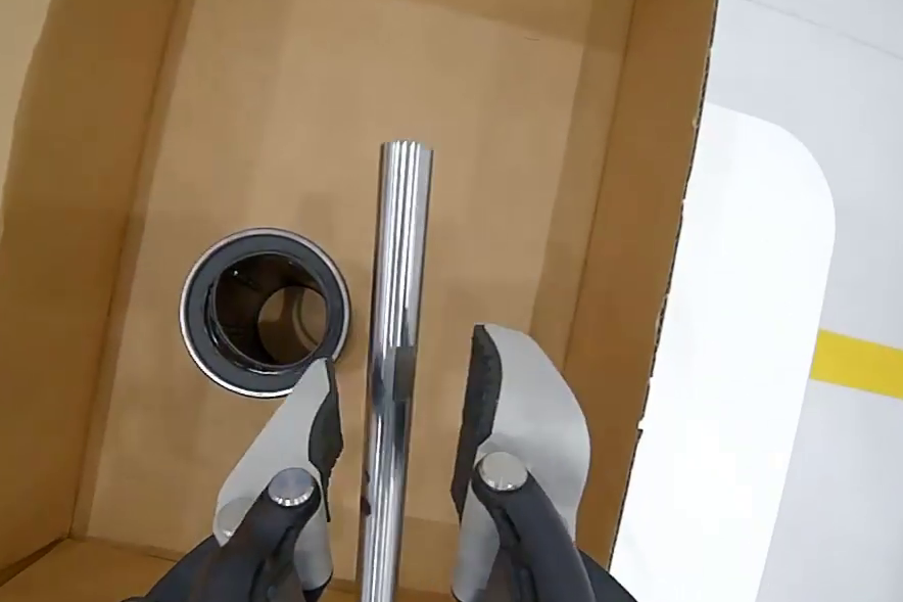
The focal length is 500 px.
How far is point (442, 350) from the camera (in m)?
0.219
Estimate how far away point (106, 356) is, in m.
0.211
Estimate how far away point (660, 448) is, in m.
0.233
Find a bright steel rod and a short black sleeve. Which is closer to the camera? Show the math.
Bright steel rod: pixel (395, 384), depth ≈ 13.0 cm
Short black sleeve: pixel (265, 325), depth ≈ 21.1 cm
Comparison: 13.0 < 21.1
Closer: bright steel rod
